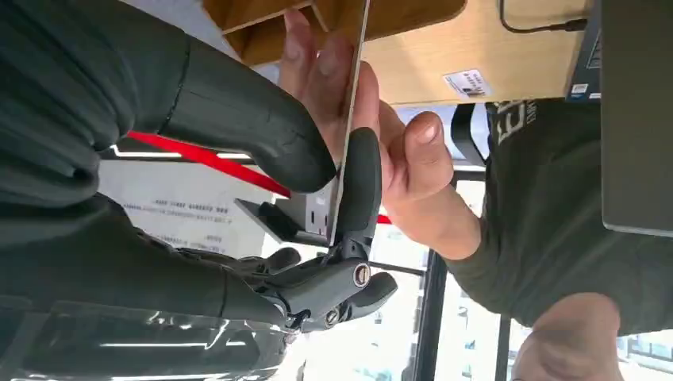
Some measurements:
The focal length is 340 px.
> What is the depth value of the spot at <552, 59>?
[1] 3.52 meters
[2] 0.88 meters
[3] 1.76 meters
[4] 0.44 meters
4
> How far does the spot at <194, 237> sit from the spot at <552, 59>?
[1] 3.53 meters
[2] 5.50 meters
1
> Camera distance of the spot at <564, 28>?
[1] 0.21 meters
[2] 1.14 meters
[3] 0.37 meters
[4] 0.65 meters
3
